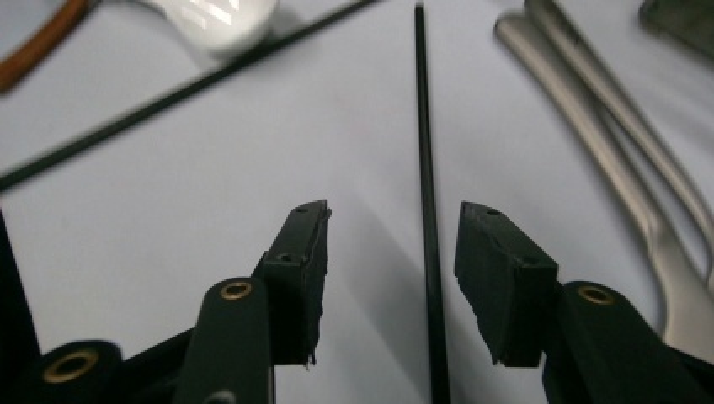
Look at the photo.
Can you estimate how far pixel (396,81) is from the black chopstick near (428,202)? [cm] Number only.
6.0
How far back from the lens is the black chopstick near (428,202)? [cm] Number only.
13.6
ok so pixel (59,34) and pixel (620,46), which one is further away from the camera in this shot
pixel (59,34)
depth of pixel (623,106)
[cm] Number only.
13.7
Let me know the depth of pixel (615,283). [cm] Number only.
11.6
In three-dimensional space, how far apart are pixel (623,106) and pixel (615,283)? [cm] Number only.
6.8
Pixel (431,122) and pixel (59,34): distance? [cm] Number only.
21.2
